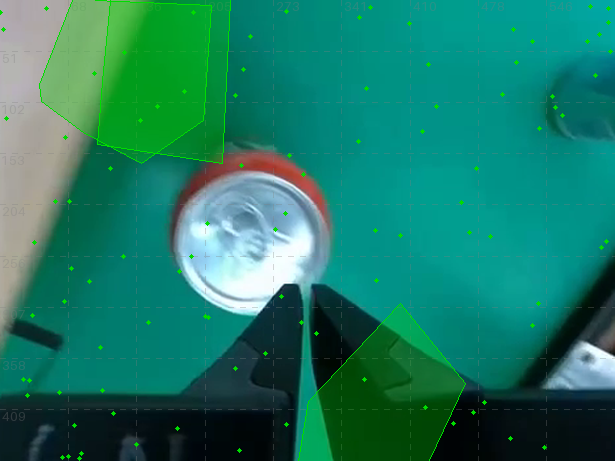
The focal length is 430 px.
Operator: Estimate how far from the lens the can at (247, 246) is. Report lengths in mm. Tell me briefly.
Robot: The camera depth at the can at (247, 246) is 162 mm.
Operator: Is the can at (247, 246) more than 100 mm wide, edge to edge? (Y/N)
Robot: N
